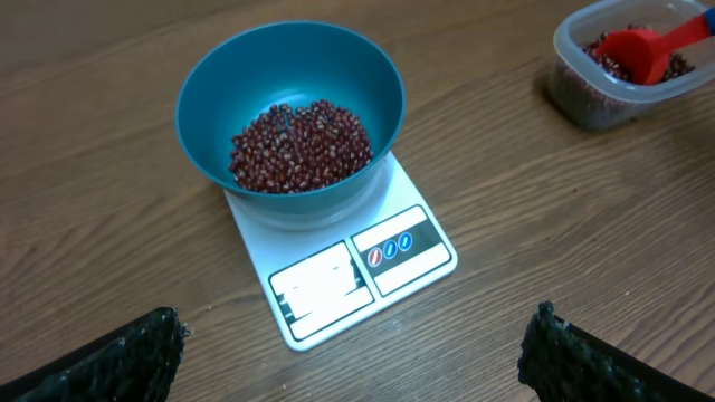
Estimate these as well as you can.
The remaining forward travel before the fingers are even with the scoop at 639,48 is 11.7 in.
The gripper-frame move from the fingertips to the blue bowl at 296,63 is 2.2 in to the left, 1.6 in up and 10.9 in forward.
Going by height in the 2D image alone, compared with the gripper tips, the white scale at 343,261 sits higher.
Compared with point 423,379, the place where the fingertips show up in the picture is higher.
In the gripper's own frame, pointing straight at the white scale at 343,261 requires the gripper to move down.
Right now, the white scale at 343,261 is 7.8 in from the gripper tips.
